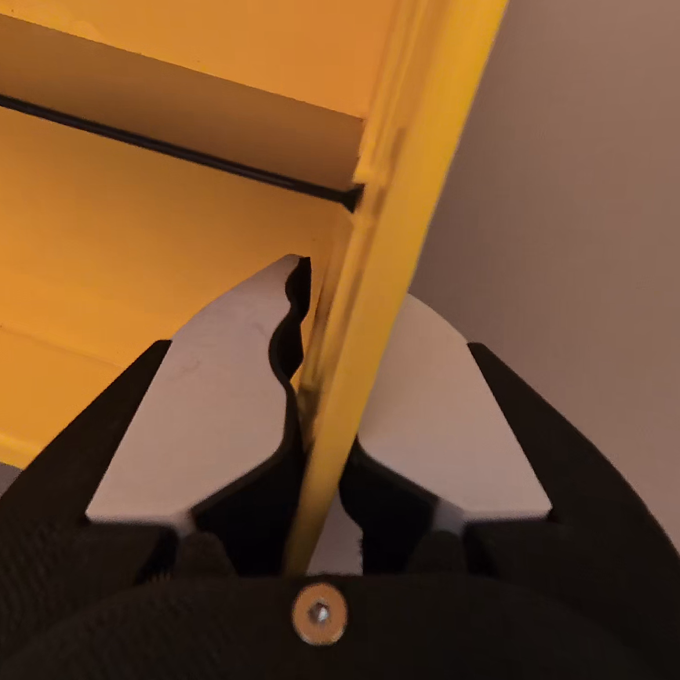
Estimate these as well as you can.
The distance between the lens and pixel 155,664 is 0.050 metres.
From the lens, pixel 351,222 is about 0.104 metres away.
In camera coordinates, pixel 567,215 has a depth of 0.180 metres.
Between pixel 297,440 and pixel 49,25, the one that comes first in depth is pixel 297,440.
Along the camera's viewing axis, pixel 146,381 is 0.086 metres out.
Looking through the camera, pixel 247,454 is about 0.074 metres away.
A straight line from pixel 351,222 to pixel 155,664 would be 0.082 metres long.
